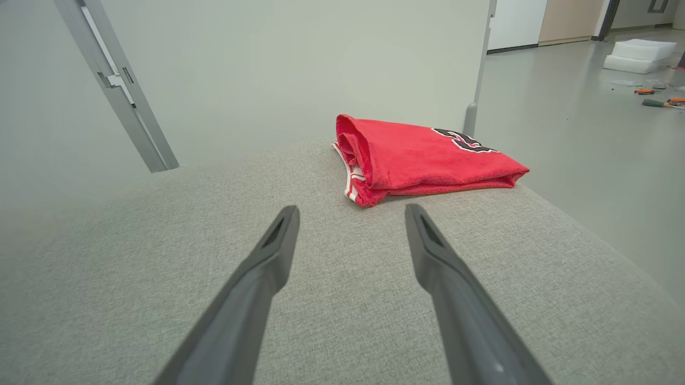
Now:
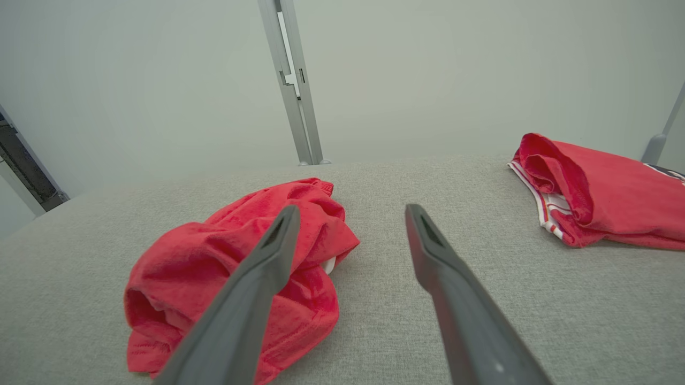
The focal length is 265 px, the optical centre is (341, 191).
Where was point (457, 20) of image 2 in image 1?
[286, 13]
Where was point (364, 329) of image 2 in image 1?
[163, 335]
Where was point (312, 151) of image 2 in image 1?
[163, 158]
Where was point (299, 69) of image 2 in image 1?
[123, 68]
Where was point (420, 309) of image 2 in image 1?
hidden
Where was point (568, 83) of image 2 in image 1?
[394, 70]
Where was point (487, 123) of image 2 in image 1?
[337, 111]
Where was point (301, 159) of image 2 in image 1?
[150, 167]
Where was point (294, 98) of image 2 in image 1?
[124, 102]
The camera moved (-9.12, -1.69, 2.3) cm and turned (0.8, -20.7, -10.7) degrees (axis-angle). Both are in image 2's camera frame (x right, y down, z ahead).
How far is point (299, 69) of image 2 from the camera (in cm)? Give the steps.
Match in image 1: (123, 68)
Lens distortion: too large to triangulate
Depth ≈ 69.2 cm
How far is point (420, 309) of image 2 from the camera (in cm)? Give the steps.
Match in image 1: hidden, so can't triangulate
Depth ≈ 20.7 cm
